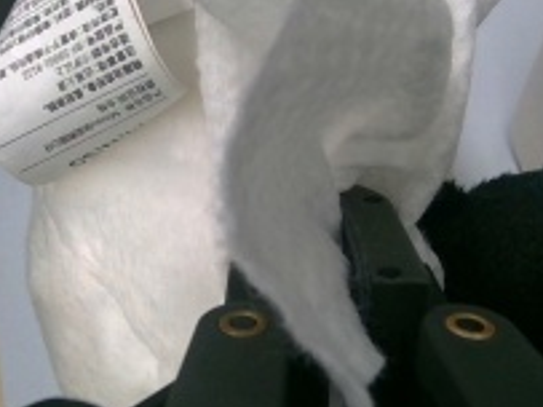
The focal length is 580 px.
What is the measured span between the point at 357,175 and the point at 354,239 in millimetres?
32

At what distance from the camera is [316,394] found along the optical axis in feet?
0.26

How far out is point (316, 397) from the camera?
8.0 cm

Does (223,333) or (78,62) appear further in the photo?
(78,62)

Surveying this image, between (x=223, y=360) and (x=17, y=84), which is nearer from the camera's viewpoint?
(x=223, y=360)

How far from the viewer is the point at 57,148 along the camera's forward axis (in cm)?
14.9

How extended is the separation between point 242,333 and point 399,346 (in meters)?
0.02

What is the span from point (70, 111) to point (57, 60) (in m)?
0.01

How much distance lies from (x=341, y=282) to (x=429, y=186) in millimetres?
51

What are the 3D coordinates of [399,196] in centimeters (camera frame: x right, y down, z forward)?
(2.8, -0.1, 12.7)

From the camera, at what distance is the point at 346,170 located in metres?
0.12

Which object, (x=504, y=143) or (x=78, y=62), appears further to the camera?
(x=504, y=143)

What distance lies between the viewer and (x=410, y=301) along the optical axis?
7.8cm

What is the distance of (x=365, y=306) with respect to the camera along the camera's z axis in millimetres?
80

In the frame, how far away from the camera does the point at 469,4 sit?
112 mm

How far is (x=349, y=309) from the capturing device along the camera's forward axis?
82 millimetres

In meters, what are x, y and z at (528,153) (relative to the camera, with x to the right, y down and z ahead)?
(0.138, -0.027, 0.312)

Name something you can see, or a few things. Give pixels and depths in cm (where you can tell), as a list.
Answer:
- white wipe (327, 68)
- printed label (73, 54): 13.6 cm
